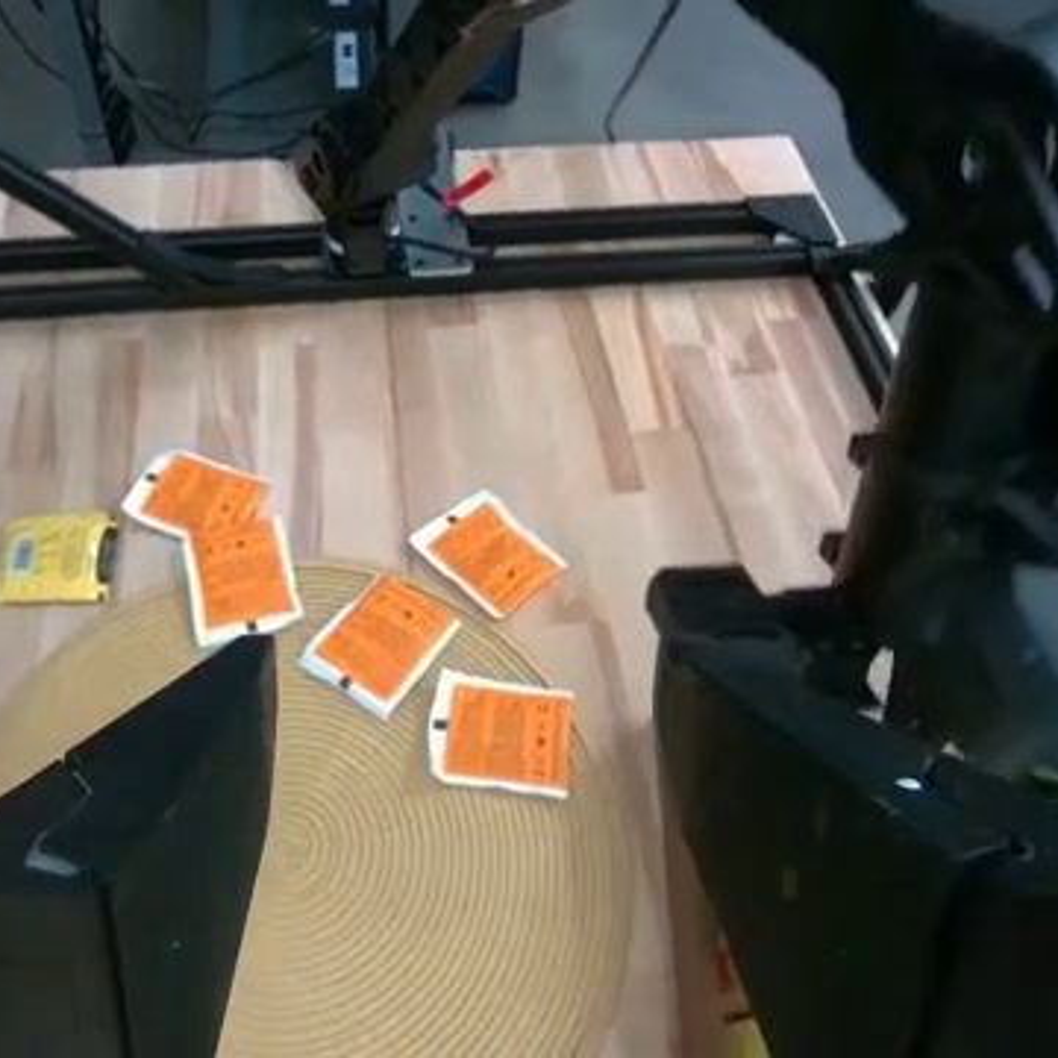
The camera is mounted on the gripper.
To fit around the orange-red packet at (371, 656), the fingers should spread 8.0 centimetres.
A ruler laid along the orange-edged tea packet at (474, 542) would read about 8.3 centimetres.
